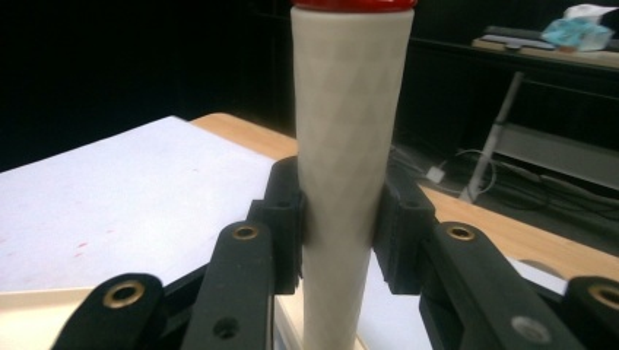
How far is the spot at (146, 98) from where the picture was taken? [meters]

1.046 m

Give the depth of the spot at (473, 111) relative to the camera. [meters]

1.478 m

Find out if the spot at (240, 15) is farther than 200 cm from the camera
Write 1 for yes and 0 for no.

0

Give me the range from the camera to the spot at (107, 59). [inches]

35.5 in

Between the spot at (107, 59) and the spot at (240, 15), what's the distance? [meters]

0.613 m

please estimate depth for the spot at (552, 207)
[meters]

1.526 m

